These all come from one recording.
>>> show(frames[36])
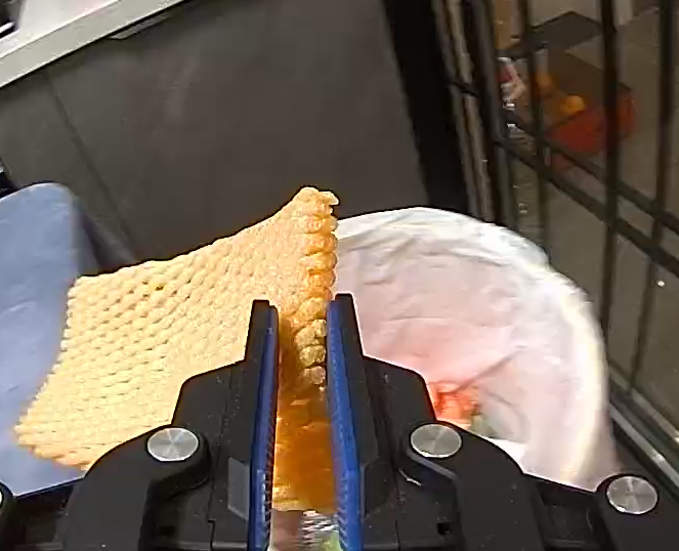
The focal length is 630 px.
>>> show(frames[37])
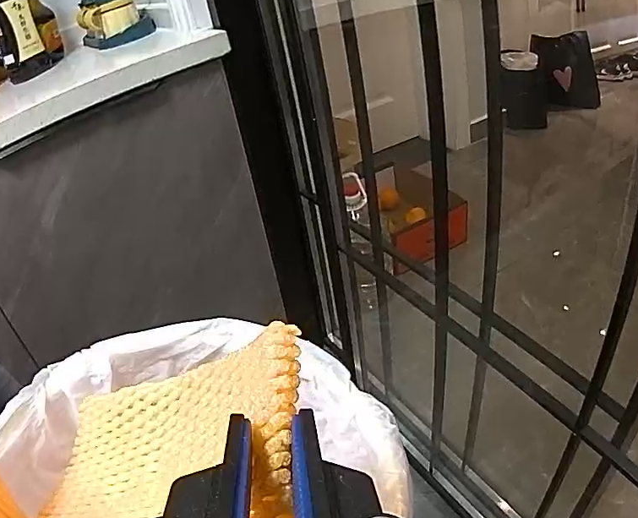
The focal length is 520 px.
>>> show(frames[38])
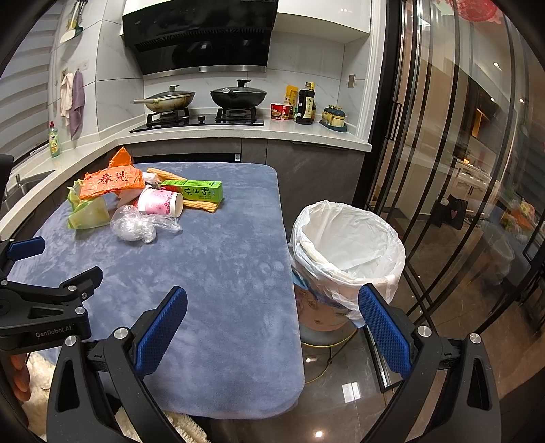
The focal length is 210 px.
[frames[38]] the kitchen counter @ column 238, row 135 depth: 88.1 centimetres
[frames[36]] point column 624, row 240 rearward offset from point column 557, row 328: 41.9 centimetres
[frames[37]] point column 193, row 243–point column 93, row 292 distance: 20.5 centimetres
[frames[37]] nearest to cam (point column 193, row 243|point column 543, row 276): point column 543, row 276
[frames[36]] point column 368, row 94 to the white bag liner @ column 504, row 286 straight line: 68.8 centimetres
